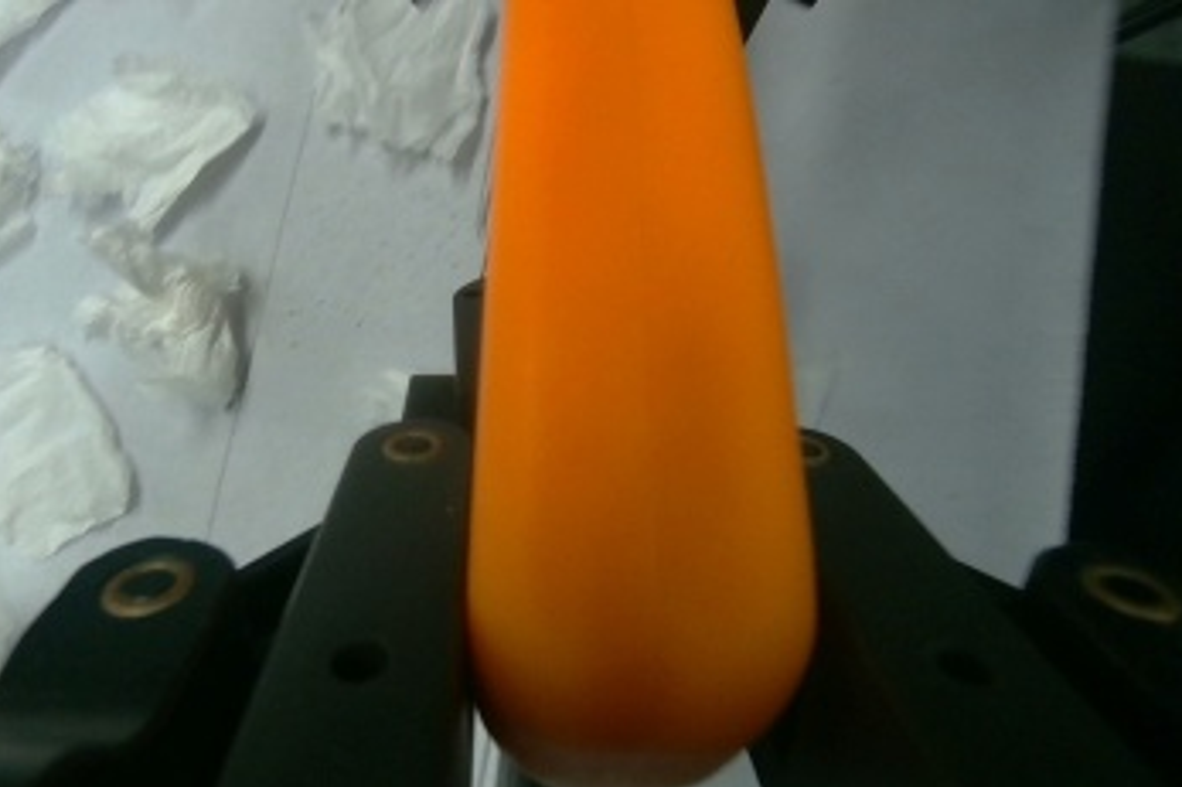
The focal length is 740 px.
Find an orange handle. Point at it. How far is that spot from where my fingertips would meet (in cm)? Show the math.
Where the fingertips would meet: pixel (547, 377), depth ≈ 10.8 cm
Orange handle: pixel (642, 570), depth ≈ 6.3 cm
Forward = object depth - fingertip depth = 6.3 - 10.8 = -4.5 cm
Right of the fingertips ≈ 0.6 cm
Down from the fingertips ≈ 1.8 cm
Distance = √(forward² + right² + down²) = √((-4.5)² + 0.6² + 1.8²) = 4.9 cm
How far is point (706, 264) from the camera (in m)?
0.07
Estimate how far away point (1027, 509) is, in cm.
16.8
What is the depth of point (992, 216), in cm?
17.9
